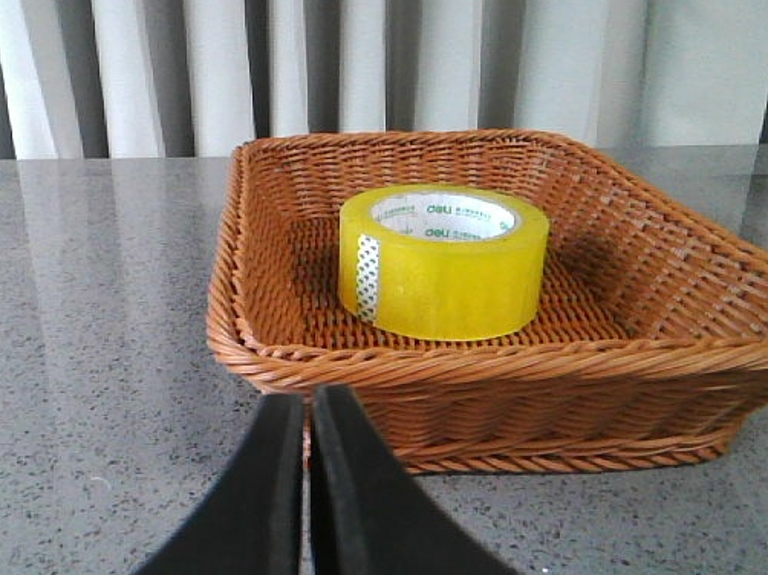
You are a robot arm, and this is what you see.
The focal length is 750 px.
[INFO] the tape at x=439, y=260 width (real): 10.5 centimeters
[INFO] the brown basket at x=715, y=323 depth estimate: 34.1 centimeters
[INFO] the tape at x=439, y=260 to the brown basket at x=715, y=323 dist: 12.5 centimeters
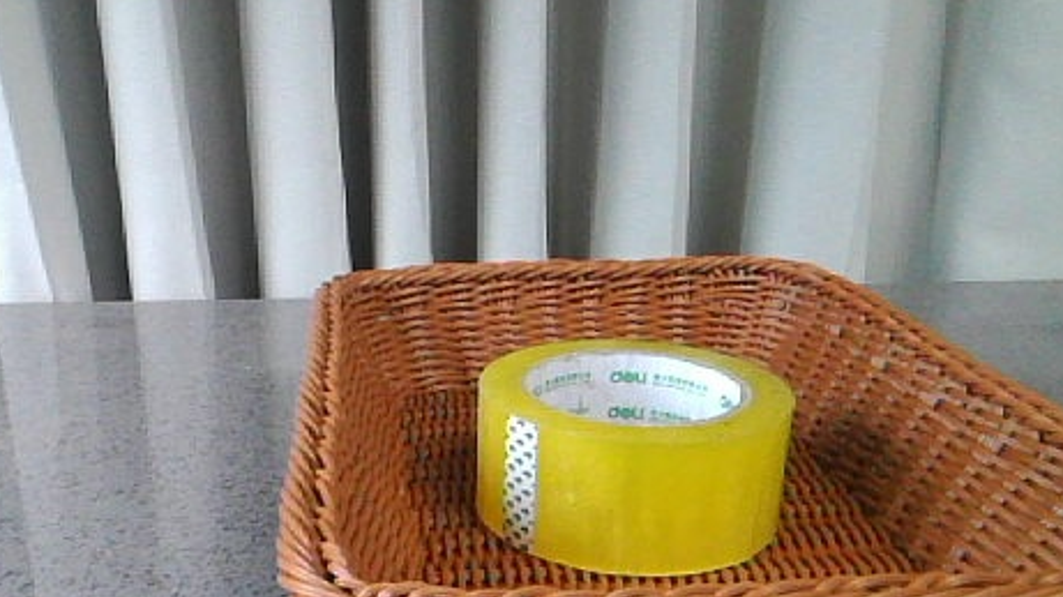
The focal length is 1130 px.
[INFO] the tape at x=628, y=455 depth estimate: 36.2 centimeters
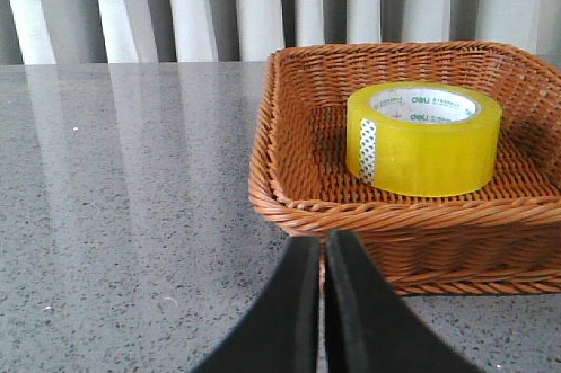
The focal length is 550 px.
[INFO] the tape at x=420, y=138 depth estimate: 36.2 centimeters
